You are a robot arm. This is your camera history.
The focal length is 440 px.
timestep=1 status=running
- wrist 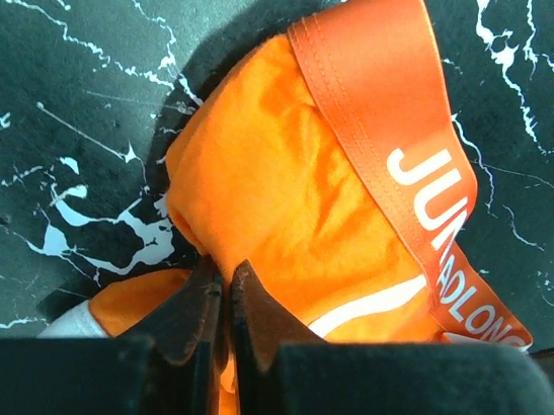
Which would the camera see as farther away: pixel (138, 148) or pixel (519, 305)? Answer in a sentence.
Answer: Pixel (519, 305) is farther.
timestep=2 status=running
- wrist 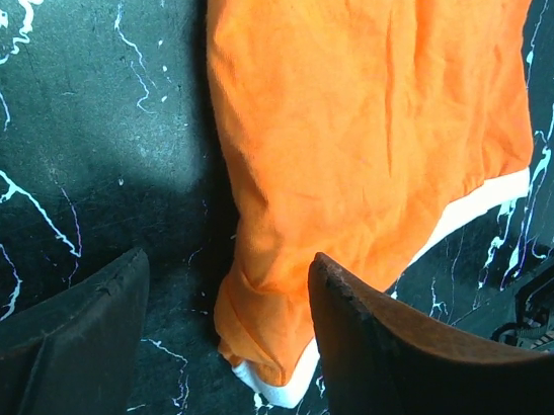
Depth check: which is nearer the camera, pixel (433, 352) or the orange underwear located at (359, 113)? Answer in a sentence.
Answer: The closer one is pixel (433, 352).
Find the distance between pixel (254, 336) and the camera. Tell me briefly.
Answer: 0.161 m, roughly.
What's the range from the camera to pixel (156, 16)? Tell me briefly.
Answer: Somewhere near 0.126 m.
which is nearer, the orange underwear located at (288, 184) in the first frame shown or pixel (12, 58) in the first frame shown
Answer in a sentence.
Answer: The closer one is pixel (12, 58) in the first frame shown.
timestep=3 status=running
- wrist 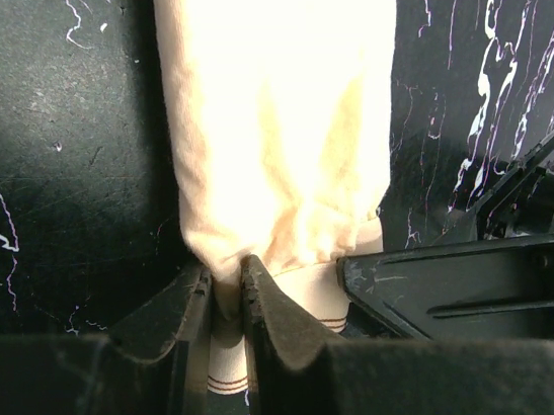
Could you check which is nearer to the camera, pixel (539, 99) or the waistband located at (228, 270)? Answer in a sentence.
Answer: The waistband located at (228, 270) is closer.
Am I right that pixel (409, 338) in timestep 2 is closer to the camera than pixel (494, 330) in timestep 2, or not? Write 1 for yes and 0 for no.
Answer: 1
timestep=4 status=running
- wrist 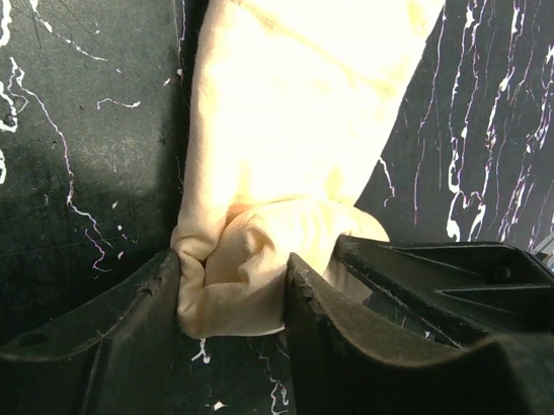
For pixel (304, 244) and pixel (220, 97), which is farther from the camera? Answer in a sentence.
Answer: I'd go with pixel (304, 244).
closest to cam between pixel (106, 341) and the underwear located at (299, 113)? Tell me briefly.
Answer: Pixel (106, 341), it seems.
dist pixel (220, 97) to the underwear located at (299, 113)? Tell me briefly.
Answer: Approximately 0.035 m.
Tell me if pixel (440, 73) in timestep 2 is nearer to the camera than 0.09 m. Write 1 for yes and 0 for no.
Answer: 0
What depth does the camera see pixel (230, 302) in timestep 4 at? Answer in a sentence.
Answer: It's about 0.138 m away.
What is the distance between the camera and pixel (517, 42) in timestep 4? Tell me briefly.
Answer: 0.306 m.
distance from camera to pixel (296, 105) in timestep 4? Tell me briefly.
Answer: Approximately 0.155 m.
